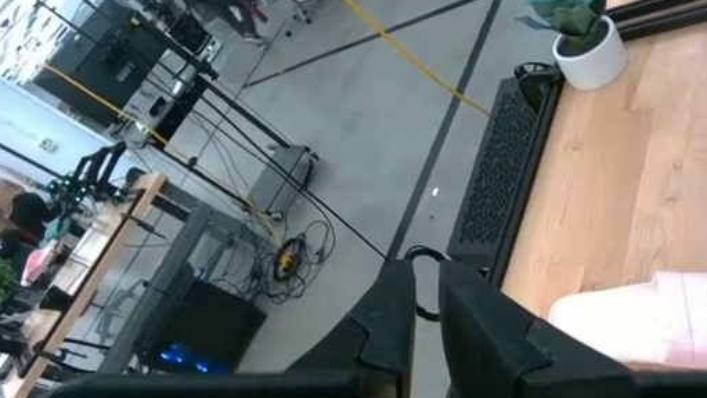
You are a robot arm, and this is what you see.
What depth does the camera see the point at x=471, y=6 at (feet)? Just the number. 9.2
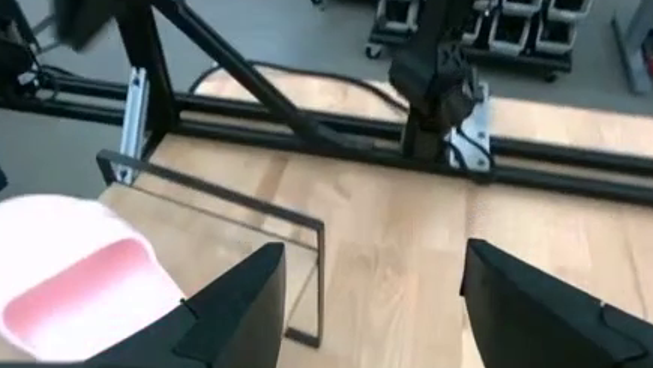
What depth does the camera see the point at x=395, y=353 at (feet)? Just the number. 1.6
